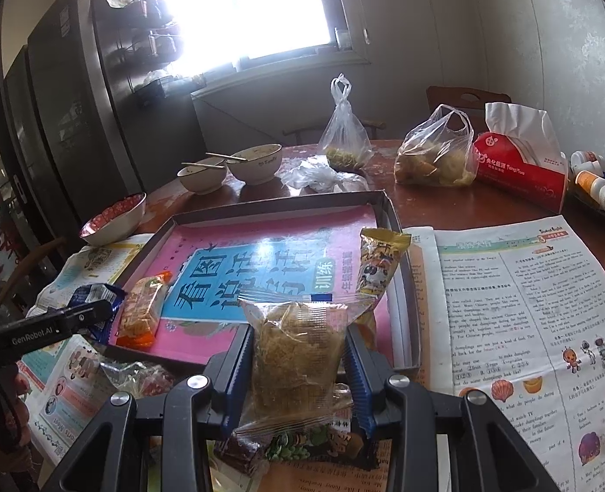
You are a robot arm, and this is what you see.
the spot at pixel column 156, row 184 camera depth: 97.0 centimetres
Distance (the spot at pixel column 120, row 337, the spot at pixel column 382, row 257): 23.7 centimetres
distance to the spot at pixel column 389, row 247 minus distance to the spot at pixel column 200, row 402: 12.2 centimetres
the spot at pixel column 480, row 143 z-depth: 34.8 centimetres
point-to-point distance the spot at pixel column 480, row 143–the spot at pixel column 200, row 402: 48.4 centimetres
